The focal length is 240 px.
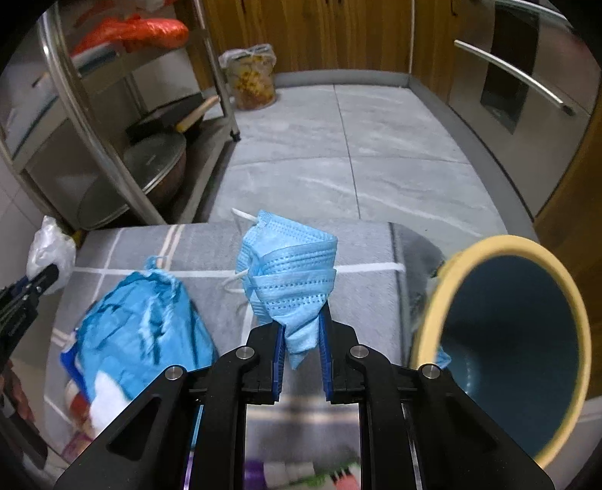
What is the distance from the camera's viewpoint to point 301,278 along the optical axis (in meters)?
0.104

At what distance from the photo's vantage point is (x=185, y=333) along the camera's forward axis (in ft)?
0.535

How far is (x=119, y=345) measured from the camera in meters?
0.146

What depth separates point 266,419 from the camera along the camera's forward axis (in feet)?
0.493

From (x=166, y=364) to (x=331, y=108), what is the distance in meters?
1.057

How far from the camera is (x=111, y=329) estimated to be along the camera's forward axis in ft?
0.487

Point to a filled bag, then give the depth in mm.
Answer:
(251, 74), 819 mm

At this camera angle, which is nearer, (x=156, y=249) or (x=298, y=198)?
(x=156, y=249)

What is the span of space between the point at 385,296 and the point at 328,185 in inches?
18.62

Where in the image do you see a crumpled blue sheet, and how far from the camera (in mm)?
[139,326], 158 mm

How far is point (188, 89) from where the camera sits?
0.989m

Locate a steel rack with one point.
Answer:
[93, 124]

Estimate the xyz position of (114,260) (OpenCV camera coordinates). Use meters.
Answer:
(-0.274, 0.021, 0.263)

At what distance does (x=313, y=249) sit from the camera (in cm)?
11.2

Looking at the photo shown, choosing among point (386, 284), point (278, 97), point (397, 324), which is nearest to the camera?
point (397, 324)

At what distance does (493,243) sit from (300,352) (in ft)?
0.686

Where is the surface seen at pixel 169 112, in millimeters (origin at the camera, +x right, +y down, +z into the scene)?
(-367, -373, 504)

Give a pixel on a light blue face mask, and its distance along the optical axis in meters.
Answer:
[291, 273], 0.103 meters

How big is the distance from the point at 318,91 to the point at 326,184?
2.514 feet

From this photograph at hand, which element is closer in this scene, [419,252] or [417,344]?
[417,344]

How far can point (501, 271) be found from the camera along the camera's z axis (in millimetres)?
190
